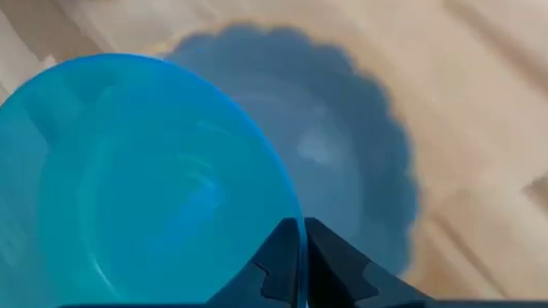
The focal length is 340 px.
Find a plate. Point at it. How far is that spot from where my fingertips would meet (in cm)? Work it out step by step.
Where the fingertips would meet: at (302, 233), depth ≈ 10.9 cm
Plate: at (369, 165), depth ≈ 21.3 cm
Ahead = object depth - fingertip depth = 21.3 - 10.9 = 10.4 cm
Right of the fingertips ≈ 5.2 cm
Down from the fingertips ≈ -2.5 cm
Distance = √(ahead² + right² + down²) = √(10.4² + 5.2² + (-2.5)²) = 11.9 cm
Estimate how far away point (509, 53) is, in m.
0.20
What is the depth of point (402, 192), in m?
0.21
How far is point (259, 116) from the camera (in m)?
0.23
